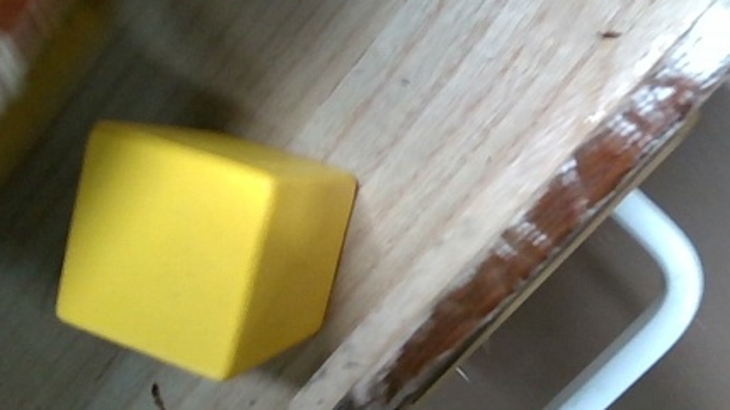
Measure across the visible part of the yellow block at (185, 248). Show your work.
True size ≈ 6.3 cm
Endpoints: (71, 219), (332, 287)
Apparent size = √((332 − 71)² + (287 − 219)²) = 270 px
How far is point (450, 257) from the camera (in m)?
0.13
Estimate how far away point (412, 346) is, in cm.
12.2
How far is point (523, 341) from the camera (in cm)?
30.6
